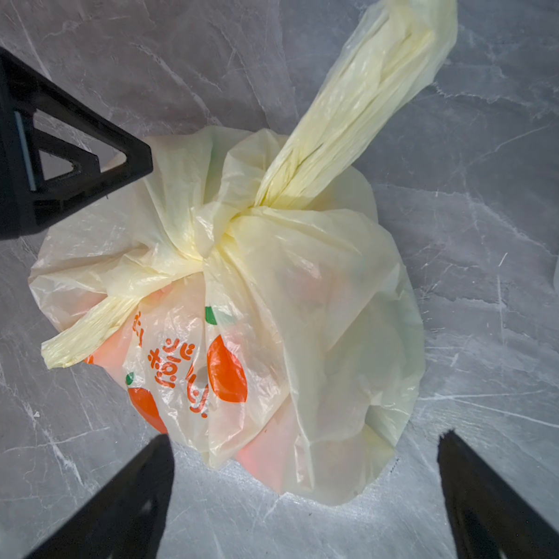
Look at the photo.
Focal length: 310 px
Q1. How far do I shift left or right to line up with the plastic bag at (304, 315)? Measure in metres. Format: JSON Count right as positive.
A1. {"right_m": 0.001}

Q2. In the direction the gripper is pointing, how far off is the plastic bag at (304, 315)? Measure in metres. Format: JSON
A2. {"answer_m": 0.072}

